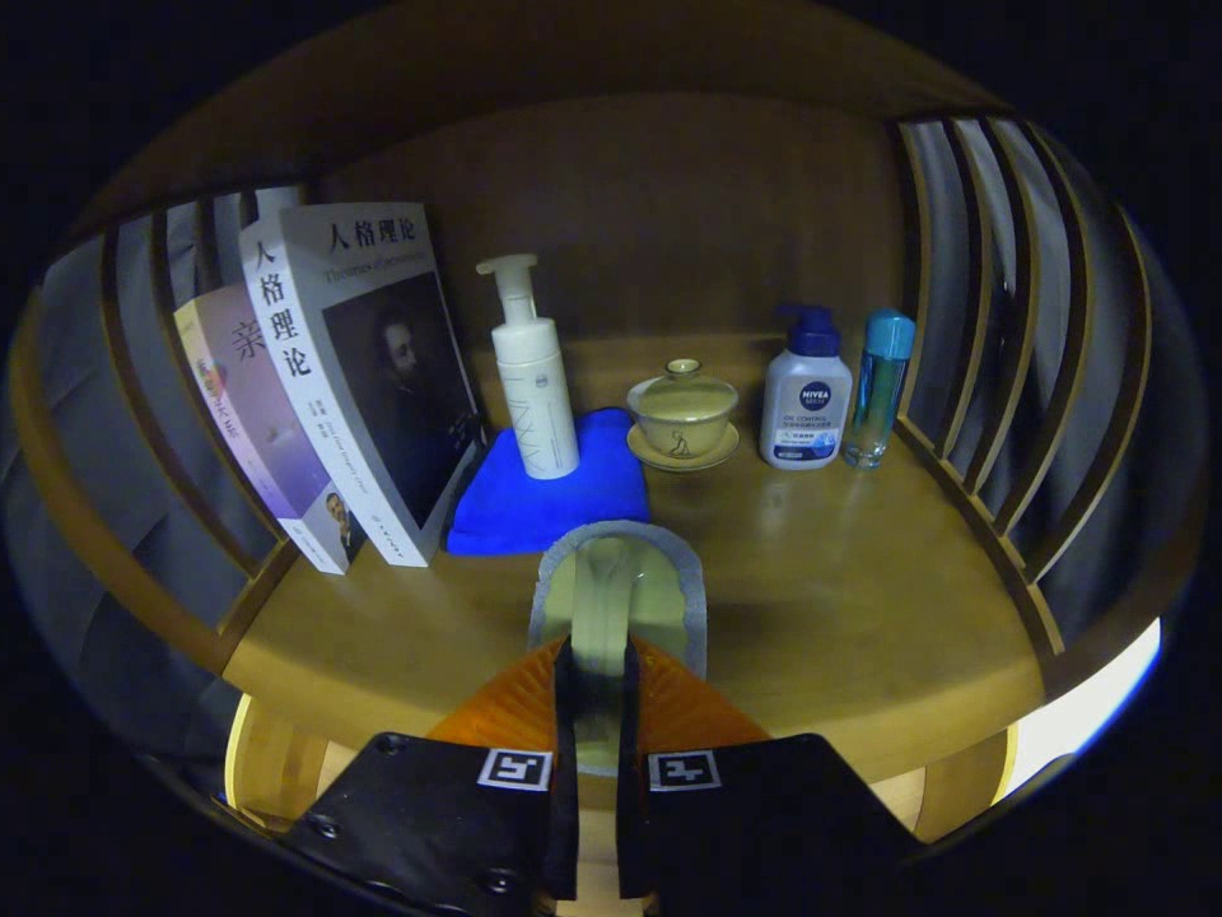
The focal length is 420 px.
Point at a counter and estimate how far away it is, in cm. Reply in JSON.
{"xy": [840, 600], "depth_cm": 20.2}
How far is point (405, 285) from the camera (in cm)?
22.9
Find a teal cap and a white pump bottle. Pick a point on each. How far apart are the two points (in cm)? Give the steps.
Teal cap: at (891, 335), depth ≈ 21.8 cm
White pump bottle: at (531, 376), depth ≈ 25.2 cm
Gap across the image ≈ 24.2 cm
Depth gap = 25.2 - 21.8 = 3.4 cm
Distance = sqrt(gap across the image^2 + depth gap^2) = sqrt(24.2^2 + 3.4^2) = 24.4 cm
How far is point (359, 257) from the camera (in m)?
0.174
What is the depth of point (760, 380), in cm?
34.8
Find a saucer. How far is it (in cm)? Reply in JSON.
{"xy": [654, 454], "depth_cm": 31.2}
